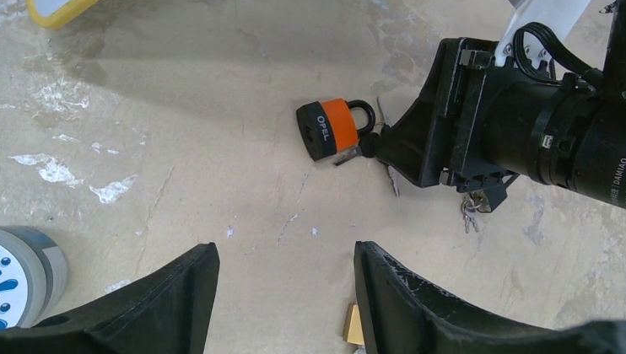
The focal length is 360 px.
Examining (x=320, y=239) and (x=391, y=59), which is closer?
(x=320, y=239)

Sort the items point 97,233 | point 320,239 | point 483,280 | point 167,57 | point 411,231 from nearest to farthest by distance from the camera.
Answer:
point 97,233, point 167,57, point 320,239, point 411,231, point 483,280

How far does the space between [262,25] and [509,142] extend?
0.213 m

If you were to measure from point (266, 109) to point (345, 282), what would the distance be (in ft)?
0.531

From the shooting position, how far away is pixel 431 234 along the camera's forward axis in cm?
35.3

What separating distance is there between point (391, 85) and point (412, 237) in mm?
147

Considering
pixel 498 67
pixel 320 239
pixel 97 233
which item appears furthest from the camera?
pixel 320 239

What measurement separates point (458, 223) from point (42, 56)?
0.376 metres

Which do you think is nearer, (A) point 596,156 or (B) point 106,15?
(A) point 596,156

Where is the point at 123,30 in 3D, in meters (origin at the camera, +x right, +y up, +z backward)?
(-0.138, 0.107, -0.264)

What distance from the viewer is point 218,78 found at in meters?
0.288

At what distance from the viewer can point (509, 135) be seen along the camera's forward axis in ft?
0.705

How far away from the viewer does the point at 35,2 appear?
214 mm

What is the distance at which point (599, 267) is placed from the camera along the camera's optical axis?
0.451m

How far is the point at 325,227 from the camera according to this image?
30.9 centimetres

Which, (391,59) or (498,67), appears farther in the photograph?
(391,59)

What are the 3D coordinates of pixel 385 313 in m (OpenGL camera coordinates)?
(0.021, -0.039, -0.104)

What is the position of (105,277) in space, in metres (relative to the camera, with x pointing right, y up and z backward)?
(-0.141, -0.068, -0.240)

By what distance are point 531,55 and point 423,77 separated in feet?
0.458

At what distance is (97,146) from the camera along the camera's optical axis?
248mm

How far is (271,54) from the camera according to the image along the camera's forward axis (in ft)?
1.011

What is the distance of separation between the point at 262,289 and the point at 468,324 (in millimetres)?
231

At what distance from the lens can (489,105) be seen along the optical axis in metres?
0.226
